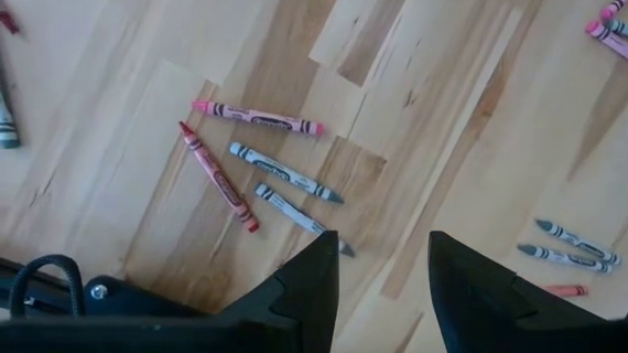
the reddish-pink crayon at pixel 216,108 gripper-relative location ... left 11 cm, up 2 cm, forward 15 cm
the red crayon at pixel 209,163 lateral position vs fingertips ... left 11 cm
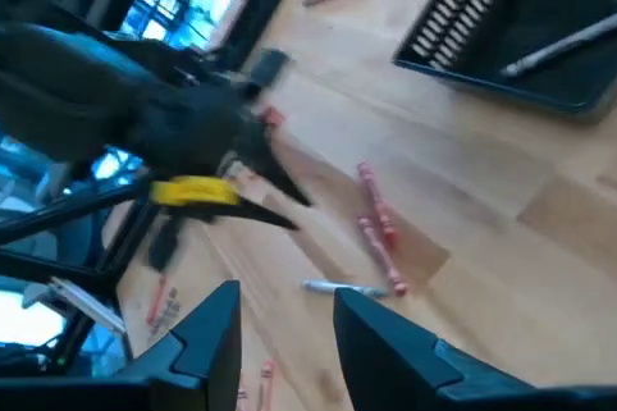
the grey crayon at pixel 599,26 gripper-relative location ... right 21 cm, up 9 cm, forward 21 cm
